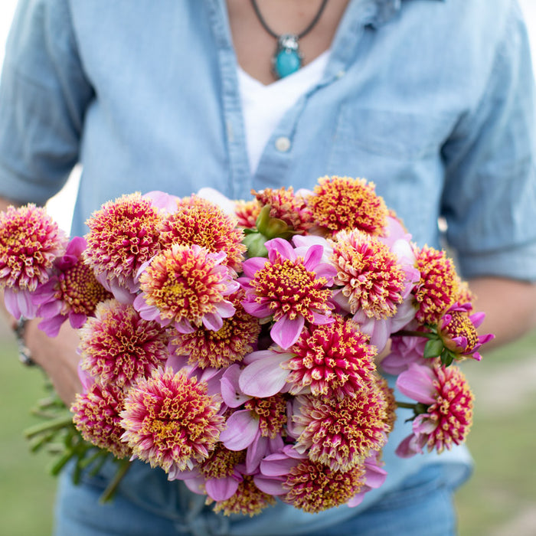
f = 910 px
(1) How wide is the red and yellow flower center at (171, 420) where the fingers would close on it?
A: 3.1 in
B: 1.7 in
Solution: A
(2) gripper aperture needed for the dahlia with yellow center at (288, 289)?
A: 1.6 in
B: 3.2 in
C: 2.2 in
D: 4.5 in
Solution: B
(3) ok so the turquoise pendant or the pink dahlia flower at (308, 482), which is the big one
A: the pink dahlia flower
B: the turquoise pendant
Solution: A
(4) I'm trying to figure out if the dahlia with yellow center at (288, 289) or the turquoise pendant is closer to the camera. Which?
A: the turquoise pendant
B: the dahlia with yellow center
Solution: B
